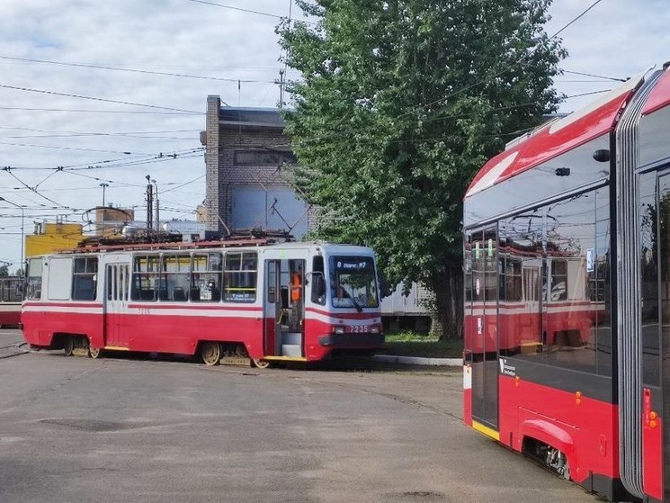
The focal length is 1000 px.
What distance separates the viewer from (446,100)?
24.2 meters

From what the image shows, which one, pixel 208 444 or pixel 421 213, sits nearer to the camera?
pixel 208 444

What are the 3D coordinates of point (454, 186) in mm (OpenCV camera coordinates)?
(2887, -1563, 24111)

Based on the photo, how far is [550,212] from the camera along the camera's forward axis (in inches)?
329

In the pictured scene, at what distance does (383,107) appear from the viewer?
23704mm

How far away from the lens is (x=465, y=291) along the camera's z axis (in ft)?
37.9

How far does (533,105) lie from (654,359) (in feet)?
63.8

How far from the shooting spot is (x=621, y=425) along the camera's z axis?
677 cm

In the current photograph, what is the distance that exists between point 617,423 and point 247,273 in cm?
1759

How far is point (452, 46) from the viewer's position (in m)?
24.3

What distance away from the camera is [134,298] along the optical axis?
2695 centimetres

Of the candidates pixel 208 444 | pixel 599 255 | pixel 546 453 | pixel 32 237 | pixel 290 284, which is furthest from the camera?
pixel 32 237

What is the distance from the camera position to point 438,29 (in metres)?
23.6

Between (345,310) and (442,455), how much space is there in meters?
12.1

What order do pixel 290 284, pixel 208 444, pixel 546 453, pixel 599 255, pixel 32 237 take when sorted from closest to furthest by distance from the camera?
pixel 599 255
pixel 546 453
pixel 208 444
pixel 290 284
pixel 32 237

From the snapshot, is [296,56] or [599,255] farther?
[296,56]

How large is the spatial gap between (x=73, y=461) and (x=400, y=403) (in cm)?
673

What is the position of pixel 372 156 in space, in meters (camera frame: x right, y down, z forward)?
(0.90, -2.28, 23.86)

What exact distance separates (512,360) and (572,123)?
241cm

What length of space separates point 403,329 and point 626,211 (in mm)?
31954

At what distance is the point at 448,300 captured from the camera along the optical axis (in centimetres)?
2708

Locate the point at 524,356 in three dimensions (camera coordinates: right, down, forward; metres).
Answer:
(1.72, 0.96, 9.07)

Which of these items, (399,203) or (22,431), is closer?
(22,431)
